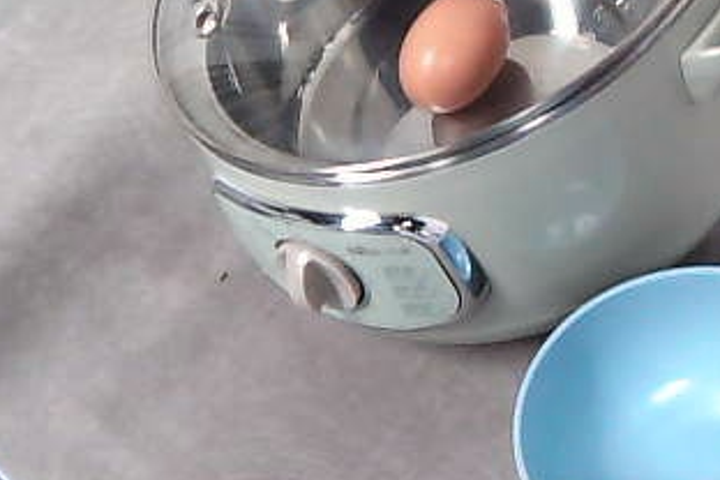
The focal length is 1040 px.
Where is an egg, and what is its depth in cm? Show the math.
Pixel: (453, 51)
Endpoints: (400, 50), (506, 50)
Apparent size = 506 - 400 = 106 px
True size ≈ 4.5 cm
Distance from the camera = focal length · true size / apparent size = 1040 · 4.5 / 106 = 44.2 cm
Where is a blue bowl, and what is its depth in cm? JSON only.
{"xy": [709, 400], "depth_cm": 39.4}
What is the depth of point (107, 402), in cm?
54.0
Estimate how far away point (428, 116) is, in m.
0.508
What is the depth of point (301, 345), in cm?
50.6
